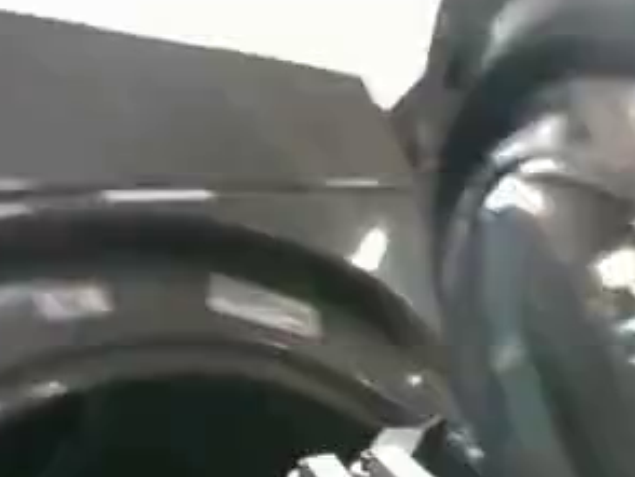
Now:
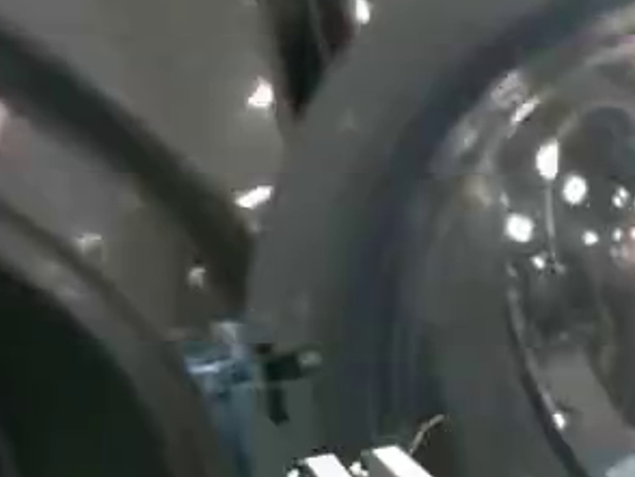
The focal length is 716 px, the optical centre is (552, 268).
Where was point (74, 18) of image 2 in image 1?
[337, 242]
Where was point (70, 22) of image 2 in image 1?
[336, 246]
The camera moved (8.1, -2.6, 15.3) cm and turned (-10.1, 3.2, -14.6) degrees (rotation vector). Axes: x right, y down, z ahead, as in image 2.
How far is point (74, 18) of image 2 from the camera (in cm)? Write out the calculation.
Same point in image 1: (337, 242)
Lens distortion: too large to triangulate
Depth by eye ≈ 38.0 cm
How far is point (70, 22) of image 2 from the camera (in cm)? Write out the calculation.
Same point in image 1: (336, 246)
Lens distortion: too large to triangulate
Depth by eye ≈ 37.8 cm
